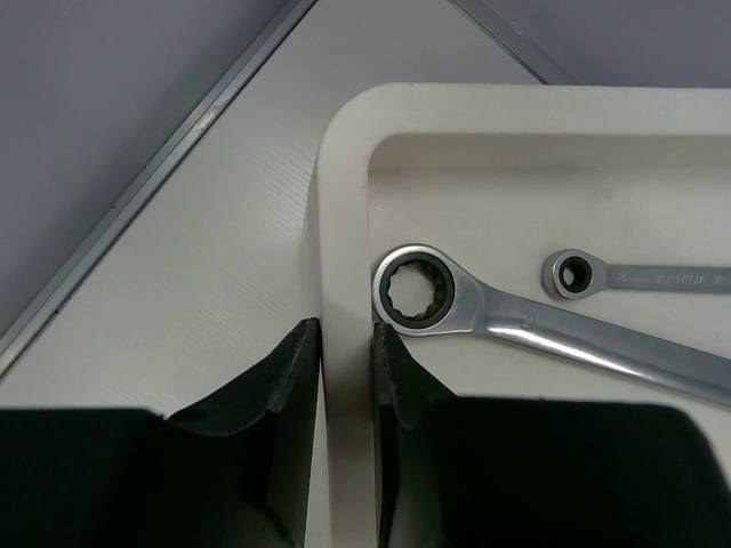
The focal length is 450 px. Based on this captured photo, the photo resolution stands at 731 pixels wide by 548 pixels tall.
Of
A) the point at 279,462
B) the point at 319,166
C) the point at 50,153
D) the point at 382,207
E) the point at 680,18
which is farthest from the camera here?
the point at 680,18

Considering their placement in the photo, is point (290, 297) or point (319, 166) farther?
point (290, 297)

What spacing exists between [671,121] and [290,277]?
30.4 centimetres

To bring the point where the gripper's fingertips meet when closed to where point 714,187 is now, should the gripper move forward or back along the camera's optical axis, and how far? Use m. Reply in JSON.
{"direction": "forward", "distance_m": 0.021}

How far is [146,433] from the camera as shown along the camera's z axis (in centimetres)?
3.6

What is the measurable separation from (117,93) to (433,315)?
0.956ft

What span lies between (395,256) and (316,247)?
3.2 cm

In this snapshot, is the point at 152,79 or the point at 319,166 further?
the point at 152,79

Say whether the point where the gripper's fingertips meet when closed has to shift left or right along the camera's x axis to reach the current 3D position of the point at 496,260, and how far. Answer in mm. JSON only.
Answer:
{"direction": "right", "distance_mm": 55}

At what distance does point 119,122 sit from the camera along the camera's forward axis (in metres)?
0.339

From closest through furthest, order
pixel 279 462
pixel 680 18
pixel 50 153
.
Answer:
pixel 279 462, pixel 50 153, pixel 680 18

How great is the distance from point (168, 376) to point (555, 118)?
0.352 meters

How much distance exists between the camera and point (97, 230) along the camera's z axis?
1.257 feet

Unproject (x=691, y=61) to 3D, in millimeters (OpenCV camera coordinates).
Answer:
(259, -173, 346)

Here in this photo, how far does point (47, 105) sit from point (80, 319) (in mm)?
176

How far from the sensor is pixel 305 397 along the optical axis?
4.02 inches

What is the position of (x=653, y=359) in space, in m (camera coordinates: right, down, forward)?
(0.109, 0.029, 0.165)

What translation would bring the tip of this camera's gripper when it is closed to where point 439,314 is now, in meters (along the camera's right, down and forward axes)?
(0.033, -0.005, 0.006)

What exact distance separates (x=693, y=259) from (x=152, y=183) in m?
0.380

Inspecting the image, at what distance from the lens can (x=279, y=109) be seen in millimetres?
393

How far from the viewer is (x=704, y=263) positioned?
17.3 cm

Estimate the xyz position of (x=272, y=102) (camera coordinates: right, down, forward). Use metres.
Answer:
(-0.078, -0.158, 0.392)

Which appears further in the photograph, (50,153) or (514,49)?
(514,49)

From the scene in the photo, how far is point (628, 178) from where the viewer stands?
0.166 meters

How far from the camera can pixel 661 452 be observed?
3.1 cm

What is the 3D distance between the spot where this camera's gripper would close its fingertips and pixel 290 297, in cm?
24.8

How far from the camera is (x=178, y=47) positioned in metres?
0.337
